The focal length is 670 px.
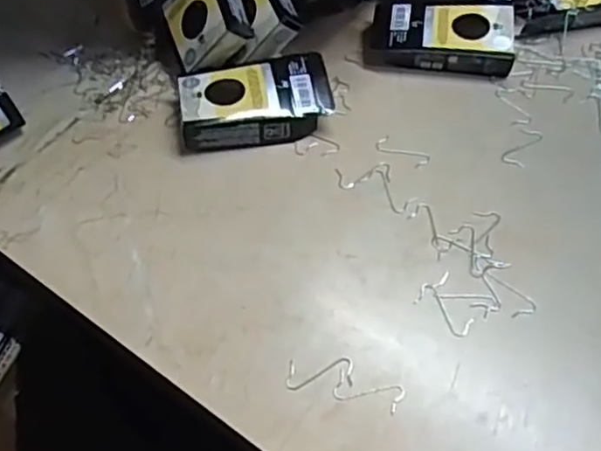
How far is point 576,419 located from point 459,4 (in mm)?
300

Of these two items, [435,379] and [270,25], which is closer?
[435,379]

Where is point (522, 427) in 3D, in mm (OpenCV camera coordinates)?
(110, 100, 330)

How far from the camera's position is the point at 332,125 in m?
0.452

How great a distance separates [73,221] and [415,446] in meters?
0.239

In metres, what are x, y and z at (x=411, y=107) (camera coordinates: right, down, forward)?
(0.076, -0.080, 0.459)

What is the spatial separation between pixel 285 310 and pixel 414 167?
0.130 metres

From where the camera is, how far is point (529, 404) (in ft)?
1.103

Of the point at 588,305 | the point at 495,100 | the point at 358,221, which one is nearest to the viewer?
the point at 588,305

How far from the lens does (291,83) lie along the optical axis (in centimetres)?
44.4

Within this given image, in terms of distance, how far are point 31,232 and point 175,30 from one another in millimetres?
173

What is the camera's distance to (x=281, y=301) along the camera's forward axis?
37.6cm

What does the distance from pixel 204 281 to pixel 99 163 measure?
0.118 metres

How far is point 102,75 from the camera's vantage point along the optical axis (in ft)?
1.603

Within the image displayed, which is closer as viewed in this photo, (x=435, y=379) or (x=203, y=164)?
(x=435, y=379)

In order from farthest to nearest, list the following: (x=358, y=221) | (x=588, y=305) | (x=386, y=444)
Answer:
(x=358, y=221)
(x=588, y=305)
(x=386, y=444)

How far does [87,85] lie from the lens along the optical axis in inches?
18.97

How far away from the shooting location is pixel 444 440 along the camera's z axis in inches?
12.90

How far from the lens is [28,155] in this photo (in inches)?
17.52

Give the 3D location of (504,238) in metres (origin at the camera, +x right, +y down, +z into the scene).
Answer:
(0.121, 0.008, 0.396)

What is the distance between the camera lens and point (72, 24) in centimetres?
51.7

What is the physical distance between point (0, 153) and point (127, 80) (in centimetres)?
10.1
